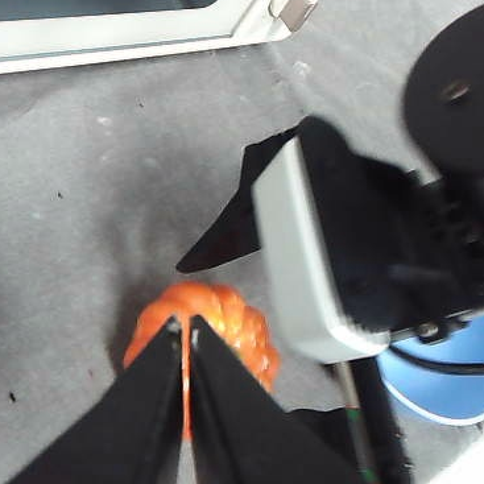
Sideways distance, fingertips to the steamer at pixel (19,41)?
1: right 101 mm
2: left 101 mm
2

Sideways distance, fingertips to the pumpkin at pixel (224,321)?
right 19 mm

Checking: how far is the steamer at pixel (19,41) from my camera right now?
1: 357 mm
2: 586 mm
1

